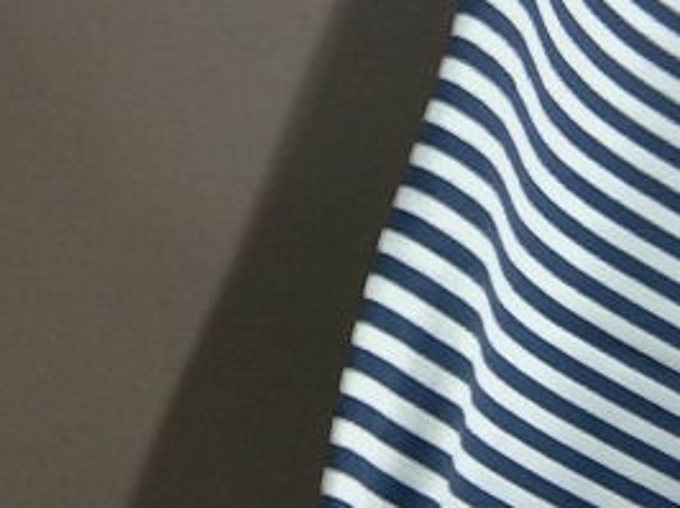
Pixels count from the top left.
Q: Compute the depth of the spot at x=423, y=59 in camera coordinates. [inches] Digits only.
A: 7.6
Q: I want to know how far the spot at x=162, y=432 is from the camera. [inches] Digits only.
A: 7.4
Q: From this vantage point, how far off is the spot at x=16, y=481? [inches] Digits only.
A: 7.2
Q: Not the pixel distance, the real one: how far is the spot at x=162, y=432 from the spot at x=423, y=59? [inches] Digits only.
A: 2.9
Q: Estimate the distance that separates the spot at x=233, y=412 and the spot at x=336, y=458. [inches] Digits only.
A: 0.7
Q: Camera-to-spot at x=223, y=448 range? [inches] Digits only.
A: 7.4
